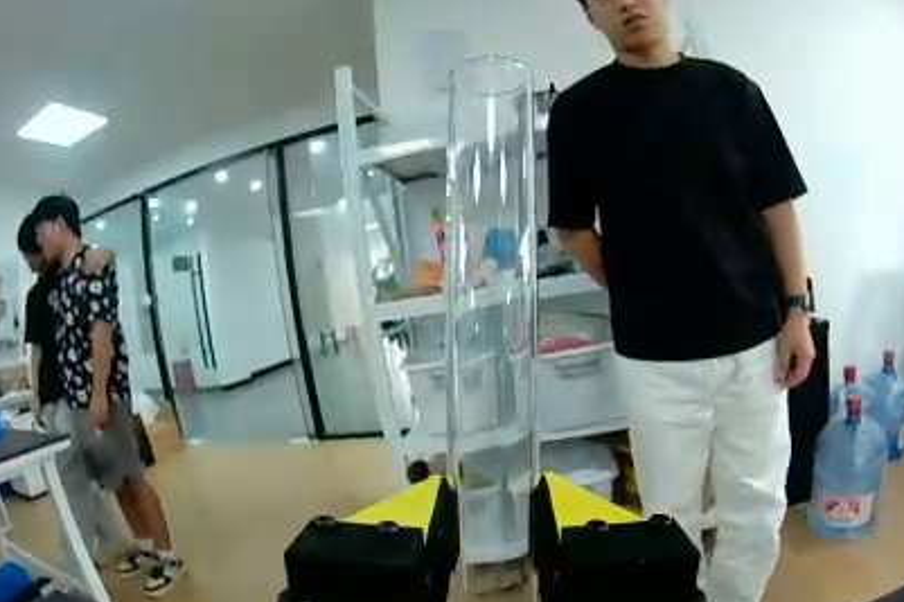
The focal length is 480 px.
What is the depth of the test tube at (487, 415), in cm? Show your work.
True size ≈ 1.9 cm
Endpoints: (446, 416), (532, 415)
Size in pixels = sqrt((532 - 446)^2 + (416 - 415)^2) = 86 px
Distance from the camera = focal length * true size / size in pixels = 480 * 1.9 / 86 = 10.6 cm
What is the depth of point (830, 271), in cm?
169.1
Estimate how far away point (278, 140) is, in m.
3.16
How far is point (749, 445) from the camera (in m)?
0.86
